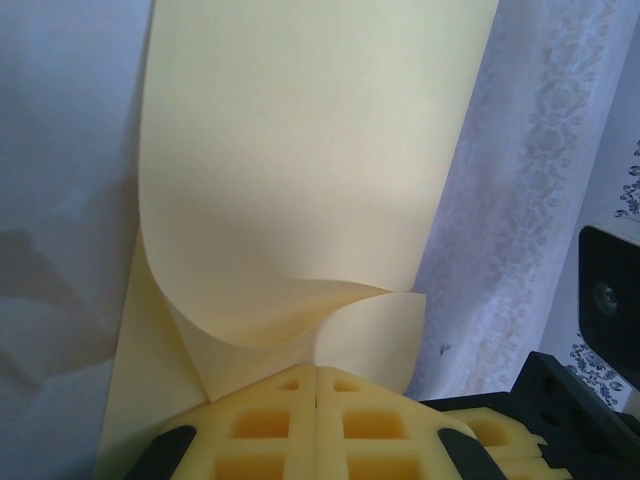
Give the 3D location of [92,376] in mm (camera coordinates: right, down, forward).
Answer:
(-31, 19, 54)

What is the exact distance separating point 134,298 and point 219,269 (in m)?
0.015

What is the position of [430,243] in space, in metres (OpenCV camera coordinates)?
(0.041, 0.000, 0.137)

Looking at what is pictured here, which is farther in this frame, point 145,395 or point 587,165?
point 587,165

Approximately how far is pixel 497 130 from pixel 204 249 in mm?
145

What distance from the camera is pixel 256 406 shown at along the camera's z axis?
7.2 cm

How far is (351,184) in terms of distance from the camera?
0.295ft

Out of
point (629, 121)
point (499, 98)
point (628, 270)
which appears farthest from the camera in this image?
point (629, 121)

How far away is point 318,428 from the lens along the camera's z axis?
64mm

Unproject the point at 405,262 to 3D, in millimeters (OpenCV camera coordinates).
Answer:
(29, 6, 124)

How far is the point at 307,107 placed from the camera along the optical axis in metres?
0.073

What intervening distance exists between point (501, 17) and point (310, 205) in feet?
0.362

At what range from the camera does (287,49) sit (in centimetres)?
6.6

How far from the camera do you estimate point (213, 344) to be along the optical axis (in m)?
0.069

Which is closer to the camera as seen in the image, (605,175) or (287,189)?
(287,189)

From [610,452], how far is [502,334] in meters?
0.191

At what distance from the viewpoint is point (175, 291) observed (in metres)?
0.061

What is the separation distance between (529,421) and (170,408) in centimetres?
11.0

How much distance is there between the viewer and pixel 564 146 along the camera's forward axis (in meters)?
0.296

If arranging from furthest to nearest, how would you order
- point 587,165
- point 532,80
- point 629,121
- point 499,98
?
point 629,121
point 587,165
point 532,80
point 499,98

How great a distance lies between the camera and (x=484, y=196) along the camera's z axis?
6.74 inches

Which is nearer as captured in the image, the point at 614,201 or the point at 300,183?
the point at 300,183

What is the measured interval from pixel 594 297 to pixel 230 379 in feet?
0.355
